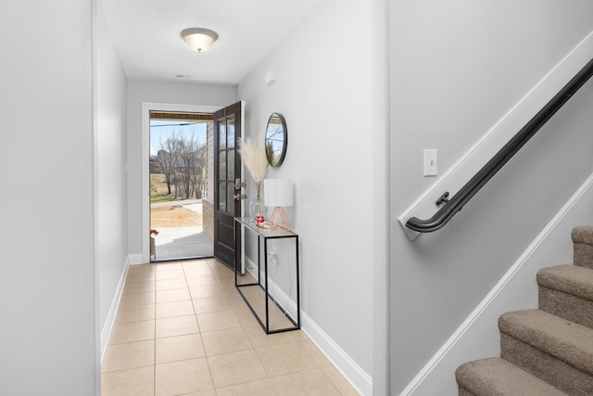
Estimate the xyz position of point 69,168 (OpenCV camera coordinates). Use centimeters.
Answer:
(-83, -11, 145)

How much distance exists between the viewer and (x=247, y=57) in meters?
4.18

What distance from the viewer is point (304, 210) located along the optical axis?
3.11 metres

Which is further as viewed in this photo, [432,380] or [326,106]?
[326,106]

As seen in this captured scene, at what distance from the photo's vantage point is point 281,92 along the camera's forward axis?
11.9 ft

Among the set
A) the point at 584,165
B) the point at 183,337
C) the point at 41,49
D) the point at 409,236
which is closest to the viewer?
the point at 41,49

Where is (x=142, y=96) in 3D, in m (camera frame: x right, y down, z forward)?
(-2.04, -1.34, 5.22)

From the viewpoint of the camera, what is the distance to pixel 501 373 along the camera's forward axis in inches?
64.1

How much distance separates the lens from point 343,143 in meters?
2.43

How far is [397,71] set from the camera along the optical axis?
5.42ft

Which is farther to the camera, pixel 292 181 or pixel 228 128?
pixel 228 128

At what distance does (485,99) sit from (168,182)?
737cm

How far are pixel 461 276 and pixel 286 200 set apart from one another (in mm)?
1619

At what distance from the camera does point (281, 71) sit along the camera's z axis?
3.62 meters

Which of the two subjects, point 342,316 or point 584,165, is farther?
point 342,316

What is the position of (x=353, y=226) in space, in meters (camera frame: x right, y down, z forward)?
(0.33, 0.17, 2.32)

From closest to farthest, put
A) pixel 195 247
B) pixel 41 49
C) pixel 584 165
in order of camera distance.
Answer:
pixel 41 49 → pixel 584 165 → pixel 195 247

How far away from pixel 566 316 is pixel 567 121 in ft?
3.12

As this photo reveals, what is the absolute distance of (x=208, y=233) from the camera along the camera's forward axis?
7574 mm

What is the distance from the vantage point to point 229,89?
18.3 feet

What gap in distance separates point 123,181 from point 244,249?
5.47 ft

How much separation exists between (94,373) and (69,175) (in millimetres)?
916

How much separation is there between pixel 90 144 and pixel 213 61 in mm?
2891
